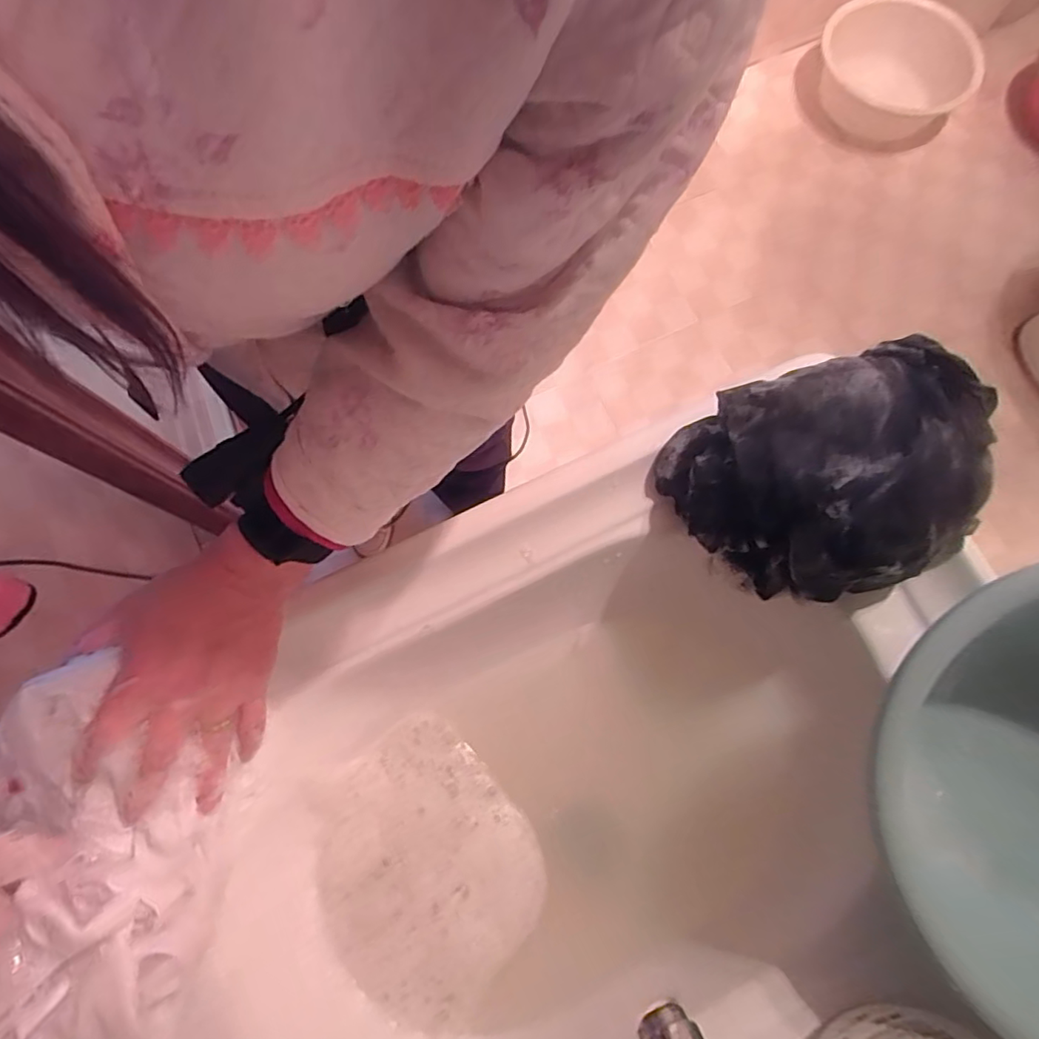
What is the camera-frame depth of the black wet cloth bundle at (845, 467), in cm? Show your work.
Edge pixels: (655, 494), (995, 391)
Real size parallel to the image plane ~ 23.5 cm
Size in the image = sqrt((995 - 655)**2 + (494 - 391)**2) = 355 px
Focal length ~ 590 px
Distance = focal length * real size / size in the image = 590 * 23.5 / 355 = 39.1 cm
